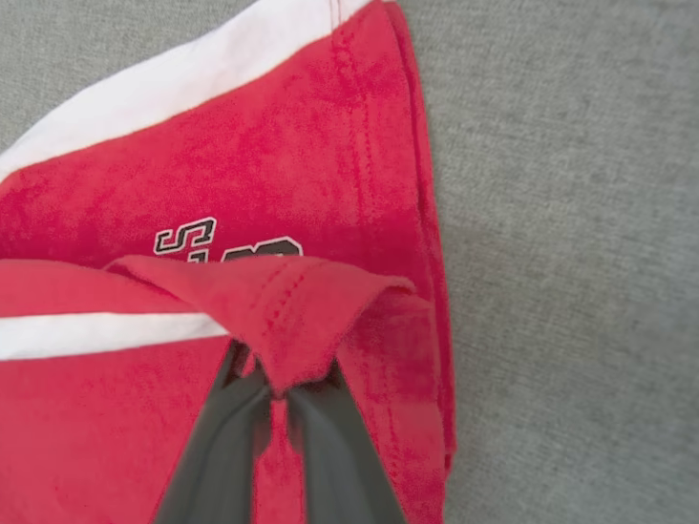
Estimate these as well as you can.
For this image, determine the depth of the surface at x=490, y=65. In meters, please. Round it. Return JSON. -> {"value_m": 0.15}
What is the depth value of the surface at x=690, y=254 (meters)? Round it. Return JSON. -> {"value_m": 0.13}
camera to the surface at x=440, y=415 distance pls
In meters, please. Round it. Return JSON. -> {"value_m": 0.15}
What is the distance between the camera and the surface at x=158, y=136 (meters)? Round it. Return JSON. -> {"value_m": 0.18}
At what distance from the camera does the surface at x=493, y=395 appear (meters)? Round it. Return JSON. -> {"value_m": 0.15}
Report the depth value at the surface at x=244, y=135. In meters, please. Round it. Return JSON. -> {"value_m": 0.17}
